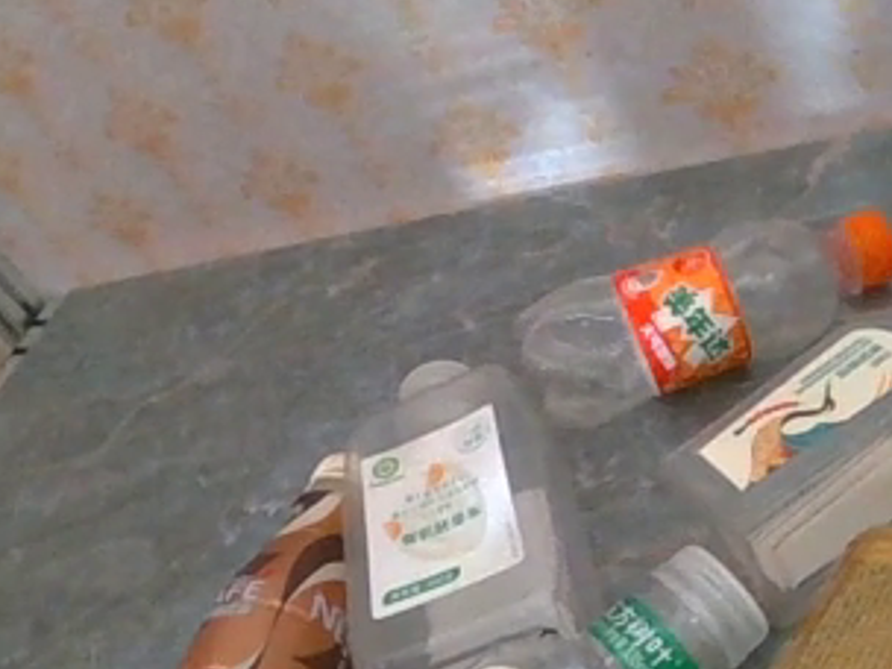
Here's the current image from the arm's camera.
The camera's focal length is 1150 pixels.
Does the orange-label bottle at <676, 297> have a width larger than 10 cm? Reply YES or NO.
NO
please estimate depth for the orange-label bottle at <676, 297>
About 0.455 m
